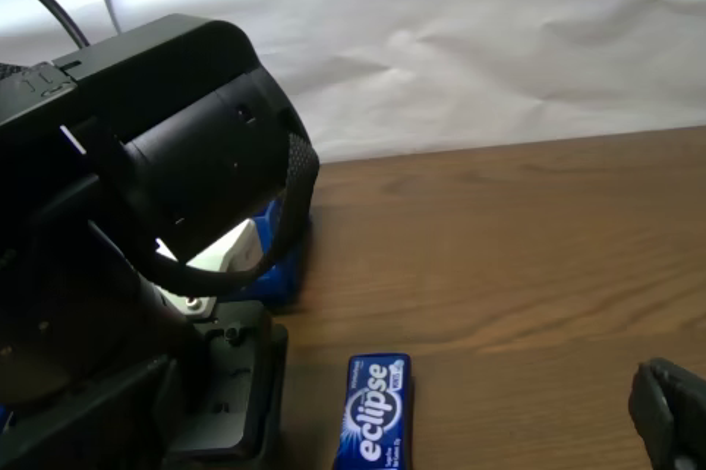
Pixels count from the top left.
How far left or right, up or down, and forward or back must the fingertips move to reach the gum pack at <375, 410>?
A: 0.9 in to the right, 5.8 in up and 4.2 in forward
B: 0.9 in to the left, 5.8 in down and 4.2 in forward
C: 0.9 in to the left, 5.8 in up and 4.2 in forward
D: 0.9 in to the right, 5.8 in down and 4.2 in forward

B

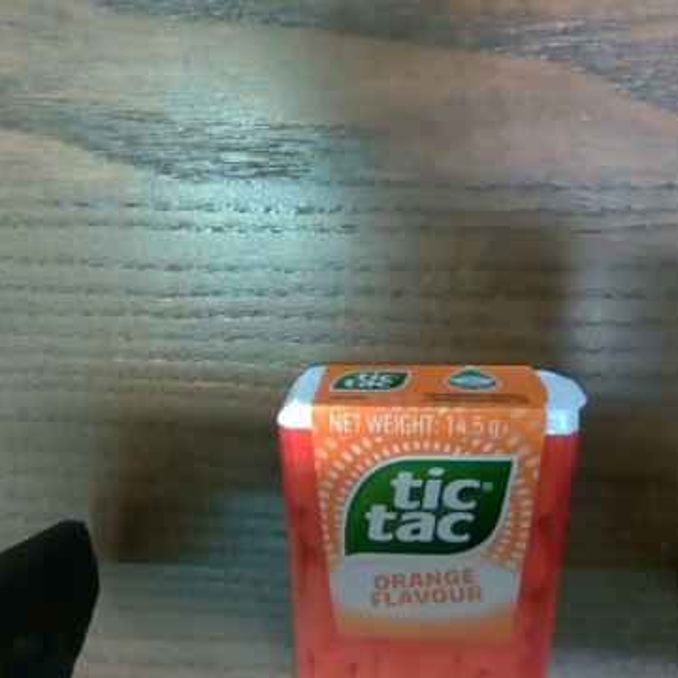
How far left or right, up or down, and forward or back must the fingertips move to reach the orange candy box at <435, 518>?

0.3 in to the right, 0.7 in up and 0.3 in back

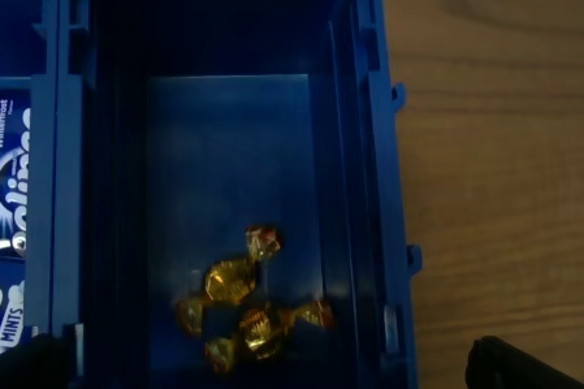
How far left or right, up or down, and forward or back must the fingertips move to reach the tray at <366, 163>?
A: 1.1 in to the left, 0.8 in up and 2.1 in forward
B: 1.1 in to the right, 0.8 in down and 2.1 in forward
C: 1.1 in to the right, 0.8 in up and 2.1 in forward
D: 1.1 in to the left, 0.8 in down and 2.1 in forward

C

